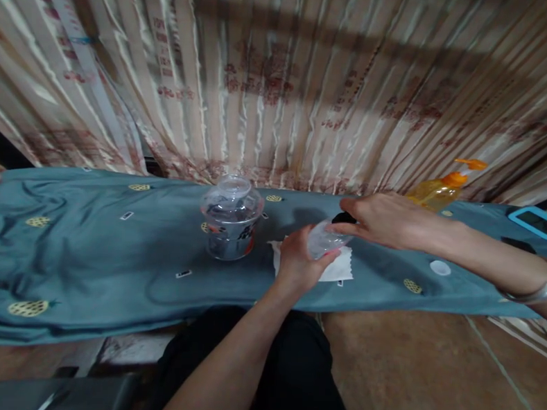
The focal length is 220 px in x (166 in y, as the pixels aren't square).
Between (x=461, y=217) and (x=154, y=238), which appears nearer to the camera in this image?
(x=154, y=238)

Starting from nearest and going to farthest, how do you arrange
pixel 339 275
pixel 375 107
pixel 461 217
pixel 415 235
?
pixel 415 235 < pixel 339 275 < pixel 461 217 < pixel 375 107

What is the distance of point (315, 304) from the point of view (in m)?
0.390

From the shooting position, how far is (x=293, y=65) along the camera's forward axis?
66.7cm

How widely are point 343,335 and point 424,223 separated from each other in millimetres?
771

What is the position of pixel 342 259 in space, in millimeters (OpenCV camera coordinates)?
(146, 150, 461)

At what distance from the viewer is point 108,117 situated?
0.827 meters

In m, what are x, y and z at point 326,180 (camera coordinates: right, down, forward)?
(0.246, -0.150, 0.990)

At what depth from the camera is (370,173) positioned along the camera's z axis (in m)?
0.959

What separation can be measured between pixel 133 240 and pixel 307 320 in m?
0.359

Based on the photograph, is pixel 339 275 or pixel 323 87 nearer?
pixel 339 275

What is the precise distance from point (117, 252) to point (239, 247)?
8.29 inches

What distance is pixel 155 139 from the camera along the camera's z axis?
37.71 inches

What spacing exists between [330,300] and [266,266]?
0.137m

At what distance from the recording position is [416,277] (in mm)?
456

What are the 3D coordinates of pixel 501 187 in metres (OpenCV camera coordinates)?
(1.235, -0.123, 1.080)

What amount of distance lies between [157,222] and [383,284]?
0.484 m

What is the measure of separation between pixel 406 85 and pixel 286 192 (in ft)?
2.148

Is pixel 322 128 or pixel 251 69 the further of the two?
pixel 322 128

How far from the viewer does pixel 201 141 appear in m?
0.896

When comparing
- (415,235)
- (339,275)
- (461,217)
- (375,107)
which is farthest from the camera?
(375,107)

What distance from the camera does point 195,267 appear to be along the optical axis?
0.416 m

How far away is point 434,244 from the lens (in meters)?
0.190
